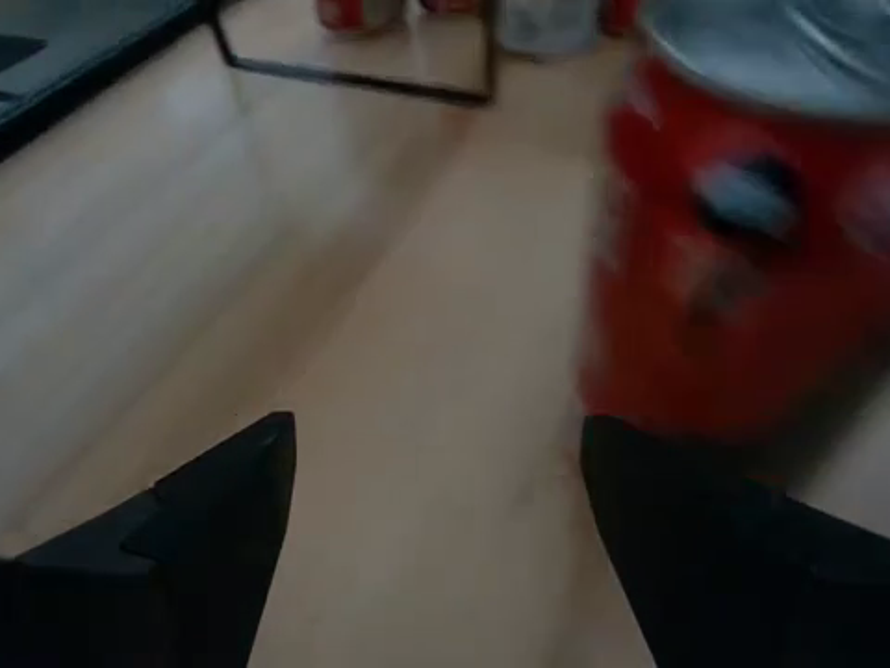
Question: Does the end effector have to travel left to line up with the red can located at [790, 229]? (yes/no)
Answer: no

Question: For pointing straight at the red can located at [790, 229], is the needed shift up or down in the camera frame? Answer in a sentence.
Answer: To line up on the red can located at [790, 229], the camera view shows the gripper should go up.

